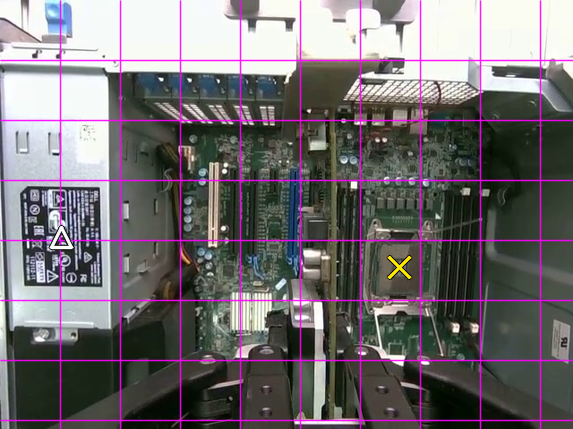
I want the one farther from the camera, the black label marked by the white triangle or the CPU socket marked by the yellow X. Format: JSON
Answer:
{"answer": "CPU socket"}
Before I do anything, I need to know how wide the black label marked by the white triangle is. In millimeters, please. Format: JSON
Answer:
{"answer_mm": 50}
